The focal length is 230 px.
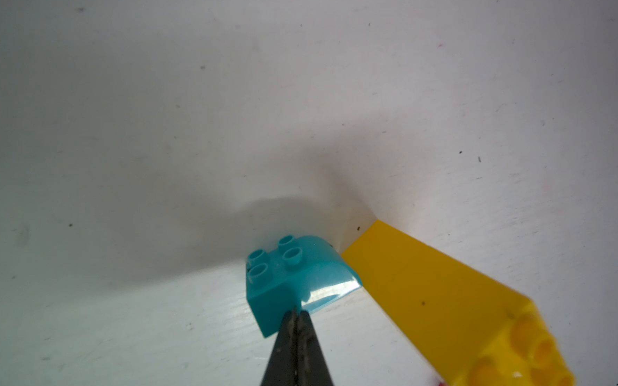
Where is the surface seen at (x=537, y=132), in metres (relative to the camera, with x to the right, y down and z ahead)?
(0.147, -0.037, 0.158)

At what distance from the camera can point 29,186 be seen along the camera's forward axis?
0.302 feet

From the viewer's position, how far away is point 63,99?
9.1 cm

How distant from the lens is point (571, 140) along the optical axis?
0.17 m

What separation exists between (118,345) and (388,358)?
157mm

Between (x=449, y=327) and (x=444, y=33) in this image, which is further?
(x=444, y=33)

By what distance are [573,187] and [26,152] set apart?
1.038 feet

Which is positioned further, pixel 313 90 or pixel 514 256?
pixel 514 256

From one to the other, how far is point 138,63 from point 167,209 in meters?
0.06

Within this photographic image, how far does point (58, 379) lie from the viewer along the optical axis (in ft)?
0.35

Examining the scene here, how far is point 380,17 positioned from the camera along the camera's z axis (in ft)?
0.39

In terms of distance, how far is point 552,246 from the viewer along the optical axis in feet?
0.59

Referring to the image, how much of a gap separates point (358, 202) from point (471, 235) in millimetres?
84

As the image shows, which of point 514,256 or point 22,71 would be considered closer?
point 22,71

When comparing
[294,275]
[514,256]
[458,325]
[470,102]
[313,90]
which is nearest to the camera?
[458,325]

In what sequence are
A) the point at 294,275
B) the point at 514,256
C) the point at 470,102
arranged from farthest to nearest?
1. the point at 514,256
2. the point at 470,102
3. the point at 294,275

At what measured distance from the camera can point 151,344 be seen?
116 millimetres

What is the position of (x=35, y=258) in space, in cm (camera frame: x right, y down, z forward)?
(-12.0, 2.7, 9.7)

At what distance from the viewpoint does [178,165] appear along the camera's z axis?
0.11 metres

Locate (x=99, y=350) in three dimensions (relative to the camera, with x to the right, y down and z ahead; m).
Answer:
(-0.102, 0.072, 0.110)

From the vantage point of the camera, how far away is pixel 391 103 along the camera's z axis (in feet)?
0.42

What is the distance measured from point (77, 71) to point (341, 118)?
0.381 feet

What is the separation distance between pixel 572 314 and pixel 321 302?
237mm
